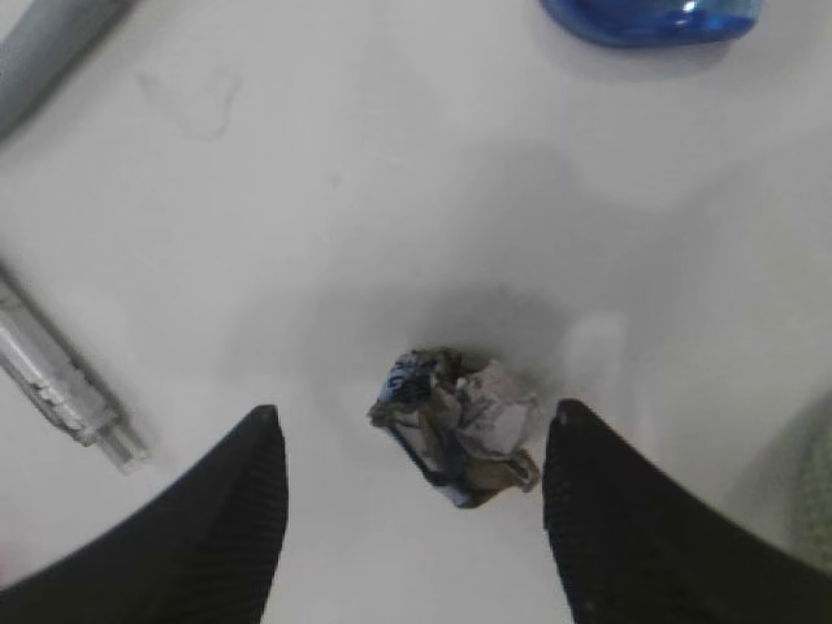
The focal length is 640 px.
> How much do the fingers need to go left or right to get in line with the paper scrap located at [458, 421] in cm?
0.9 centimetres to the right
